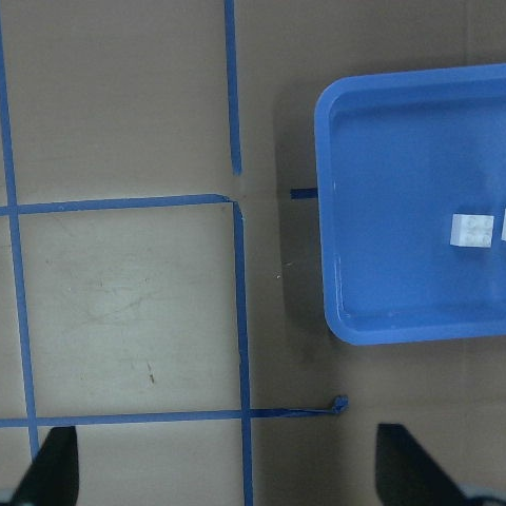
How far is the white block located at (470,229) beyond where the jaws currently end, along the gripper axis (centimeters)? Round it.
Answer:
34 centimeters.
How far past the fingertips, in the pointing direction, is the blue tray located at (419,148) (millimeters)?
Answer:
364 millimeters.
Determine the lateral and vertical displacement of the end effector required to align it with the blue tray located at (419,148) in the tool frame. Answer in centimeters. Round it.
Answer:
Right: 22 centimeters, up: 13 centimeters.
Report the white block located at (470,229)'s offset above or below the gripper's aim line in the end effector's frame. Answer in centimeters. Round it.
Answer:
Up: 5 centimeters.
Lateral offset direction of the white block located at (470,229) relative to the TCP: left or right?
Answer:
Right.
